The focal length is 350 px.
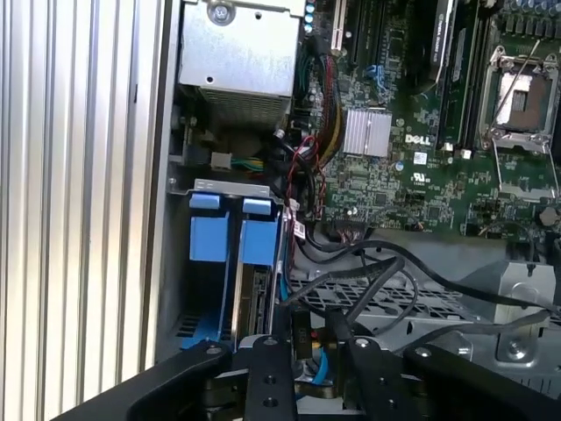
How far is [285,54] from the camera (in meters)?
0.189

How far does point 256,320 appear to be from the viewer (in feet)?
0.721

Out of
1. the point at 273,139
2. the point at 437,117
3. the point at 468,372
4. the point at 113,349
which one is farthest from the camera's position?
the point at 113,349

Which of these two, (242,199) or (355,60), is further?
(355,60)

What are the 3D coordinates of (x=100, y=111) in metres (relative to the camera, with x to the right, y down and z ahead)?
(-0.180, -0.104, 0.346)

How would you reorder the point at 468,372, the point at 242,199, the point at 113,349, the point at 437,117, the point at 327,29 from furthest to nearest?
1. the point at 113,349
2. the point at 437,117
3. the point at 327,29
4. the point at 242,199
5. the point at 468,372

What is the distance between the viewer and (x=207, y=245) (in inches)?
8.10

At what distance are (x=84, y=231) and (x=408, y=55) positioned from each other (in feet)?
1.193

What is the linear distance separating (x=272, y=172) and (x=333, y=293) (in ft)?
0.409

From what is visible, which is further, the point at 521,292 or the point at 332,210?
the point at 332,210

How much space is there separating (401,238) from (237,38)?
10.26 inches

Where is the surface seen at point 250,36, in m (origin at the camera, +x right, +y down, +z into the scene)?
(-0.016, -0.097, 0.187)

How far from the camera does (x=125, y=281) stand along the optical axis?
36.6 centimetres

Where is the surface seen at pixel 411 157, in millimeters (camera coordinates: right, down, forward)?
(131, -58, 345)

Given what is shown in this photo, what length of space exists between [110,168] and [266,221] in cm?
22.5

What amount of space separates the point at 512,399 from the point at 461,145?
304 mm

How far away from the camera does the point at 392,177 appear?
34.6 centimetres

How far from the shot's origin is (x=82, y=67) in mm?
340

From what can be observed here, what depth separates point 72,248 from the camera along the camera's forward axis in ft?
1.169

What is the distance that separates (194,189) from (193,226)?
0.022 metres

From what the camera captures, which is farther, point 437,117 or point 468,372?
point 437,117

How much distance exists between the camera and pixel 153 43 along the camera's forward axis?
345 millimetres

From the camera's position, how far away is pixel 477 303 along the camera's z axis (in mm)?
299
